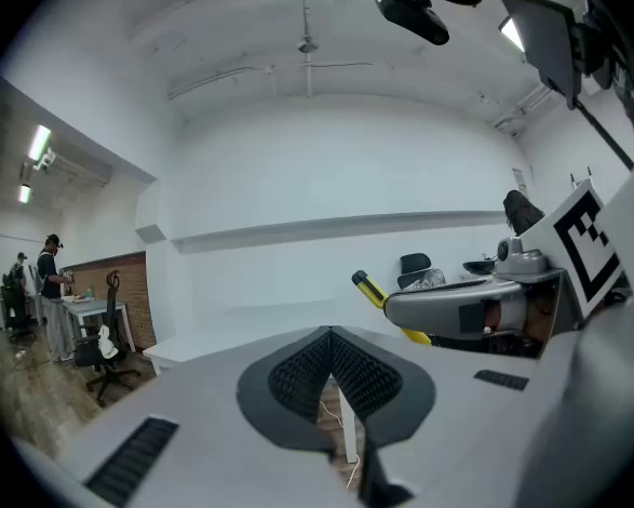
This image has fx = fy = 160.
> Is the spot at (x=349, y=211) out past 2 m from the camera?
No.
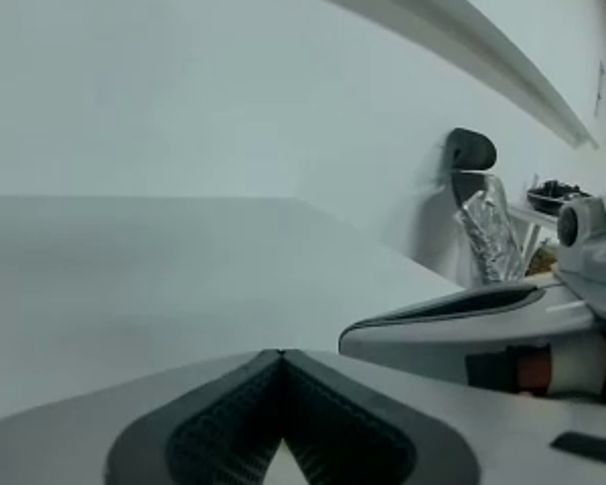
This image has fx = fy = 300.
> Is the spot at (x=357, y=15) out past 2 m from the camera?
No.
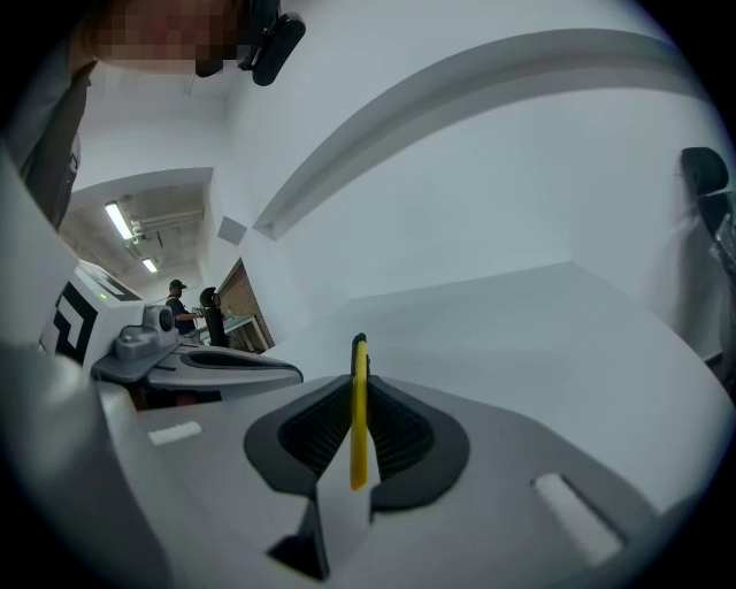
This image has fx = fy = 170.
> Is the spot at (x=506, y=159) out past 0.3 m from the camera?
Yes.
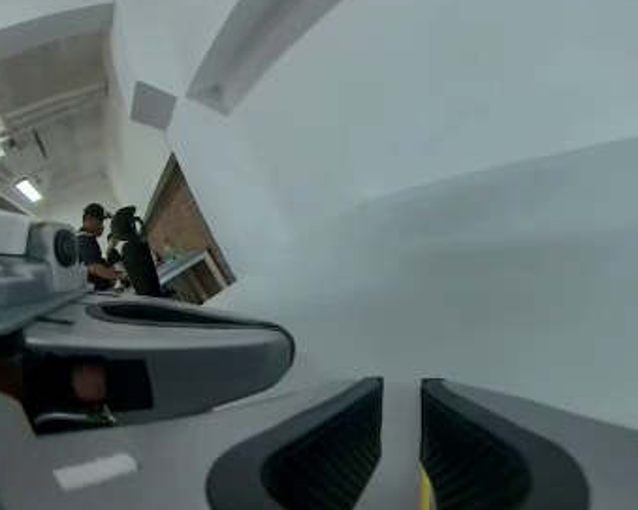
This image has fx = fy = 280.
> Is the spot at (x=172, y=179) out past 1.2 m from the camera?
Yes.
